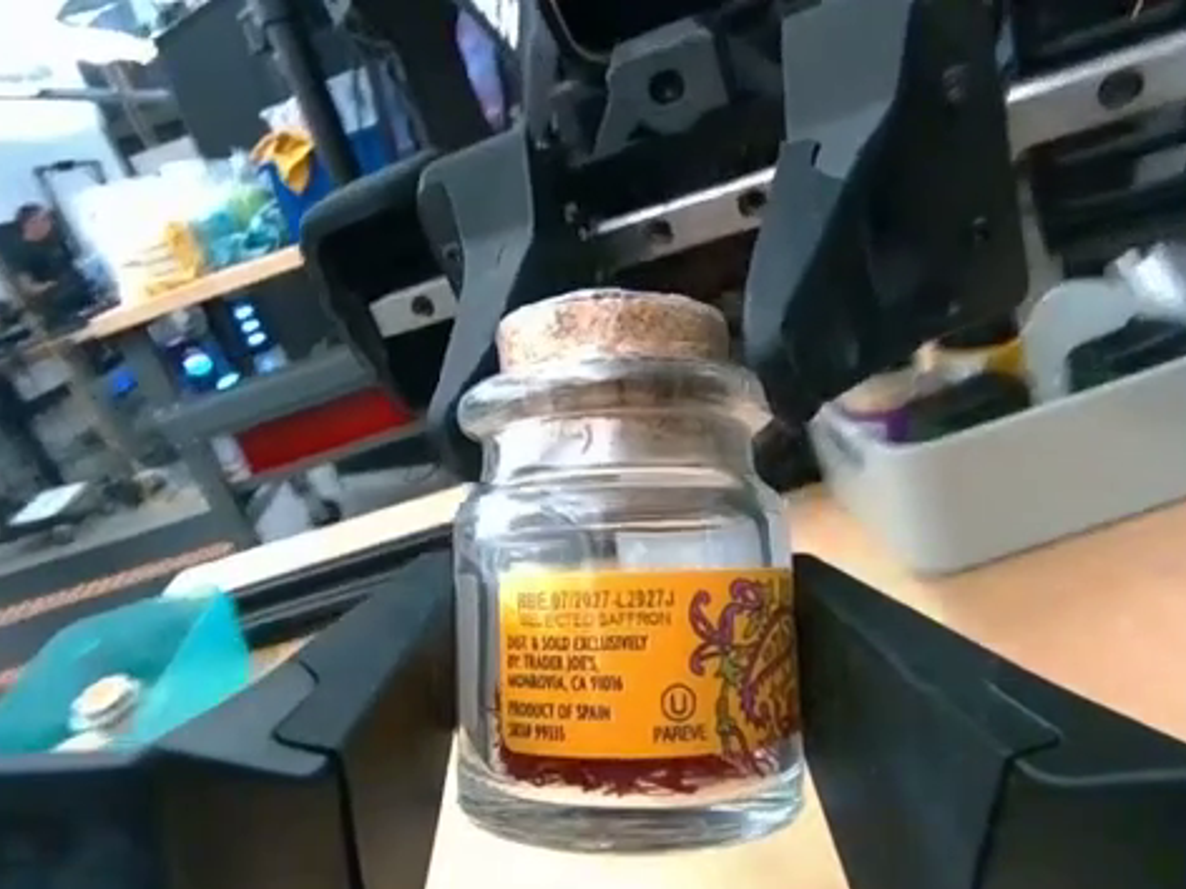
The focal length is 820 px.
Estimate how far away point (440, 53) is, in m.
0.43
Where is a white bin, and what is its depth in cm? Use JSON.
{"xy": [968, 498], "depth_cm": 39.6}
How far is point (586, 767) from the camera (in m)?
0.08
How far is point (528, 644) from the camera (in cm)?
8.4
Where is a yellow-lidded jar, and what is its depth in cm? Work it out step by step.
Pixel: (626, 636)
Edges: (621, 292), (632, 849)
Size in pixels = √((632 − 621)² + (849 − 292)²) = 557 px
Actual size ≈ 5.8 cm
Distance from the camera = focal length × actual size ÷ size in pixels = 820 × 5.8 ÷ 557 = 8.5 cm
